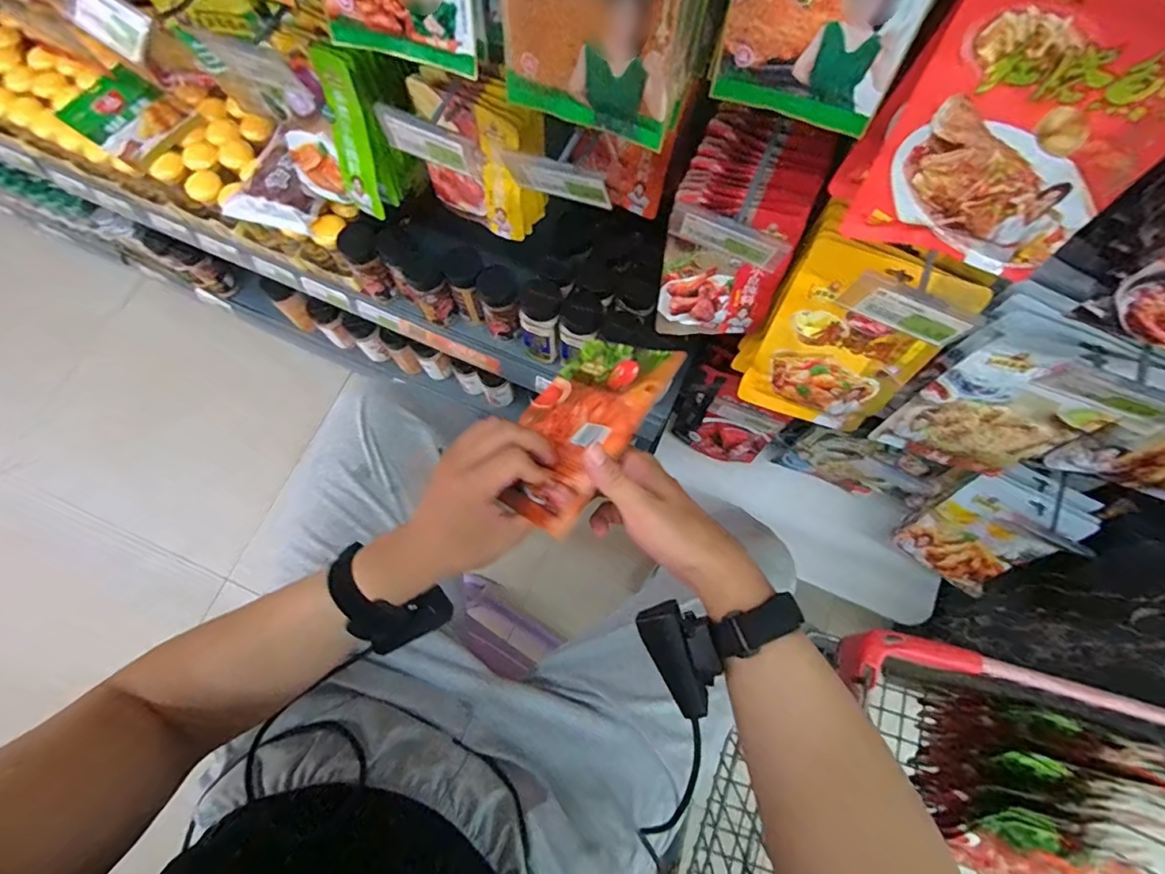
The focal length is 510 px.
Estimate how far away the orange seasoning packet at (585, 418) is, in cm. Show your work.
Edges: (657, 349), (536, 527)
Physical size ≈ 18.0 cm
Size in the image = √((657 − 536)² + (527 − 349)²) = 215 px
Distance from the camera = focal length × physical size ÷ size in the image = 510 × 18.0 ÷ 215 = 42.7 cm
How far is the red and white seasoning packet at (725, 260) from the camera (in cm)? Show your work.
Edges: (663, 259), (791, 259)
Physical size ≈ 13.7 cm
Size in the image = 791 − 663 = 128 px
Distance from the camera = focal length × physical size ÷ size in the image = 510 × 13.7 ÷ 128 = 54.6 cm
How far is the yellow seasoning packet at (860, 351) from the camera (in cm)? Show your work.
Edges: (912, 257), (806, 422)
Physical size ≈ 20.9 cm
Size in the image = √((912 − 806)² + (422 − 257)²) = 196 px
Distance from the camera = focal length × physical size ÷ size in the image = 510 × 20.9 ÷ 196 = 54.4 cm
